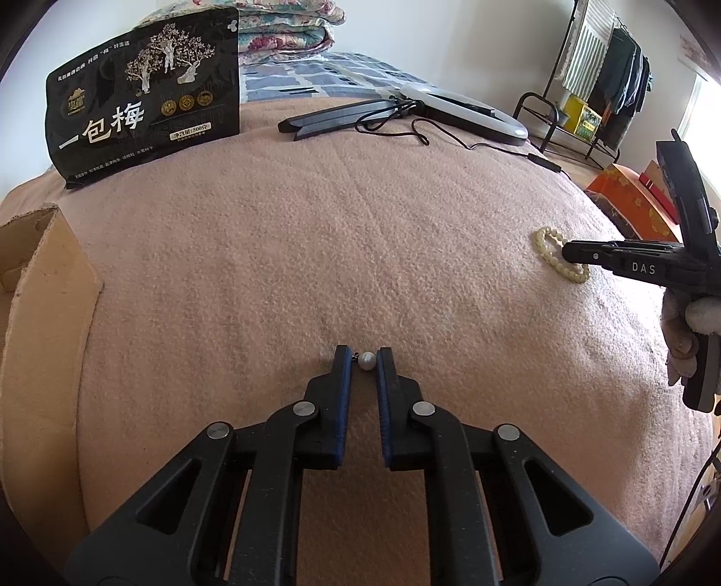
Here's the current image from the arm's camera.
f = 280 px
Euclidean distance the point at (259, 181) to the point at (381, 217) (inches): 3.9
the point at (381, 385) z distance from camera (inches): 3.8
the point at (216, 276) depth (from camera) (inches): 5.5
